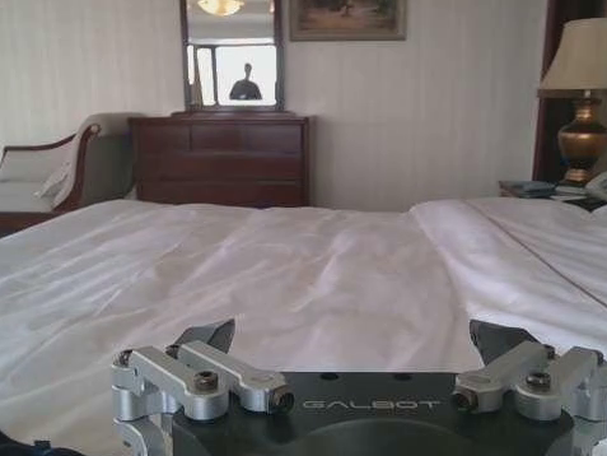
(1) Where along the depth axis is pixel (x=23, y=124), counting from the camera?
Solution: around 3.78 metres
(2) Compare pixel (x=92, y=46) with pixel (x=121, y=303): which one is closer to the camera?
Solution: pixel (x=121, y=303)
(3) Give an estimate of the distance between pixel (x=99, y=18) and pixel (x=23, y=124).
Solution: around 0.99 metres
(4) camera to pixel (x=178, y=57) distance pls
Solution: around 3.54 metres
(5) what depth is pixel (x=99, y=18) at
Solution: around 3.53 metres
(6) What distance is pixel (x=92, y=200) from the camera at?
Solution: around 3.23 metres
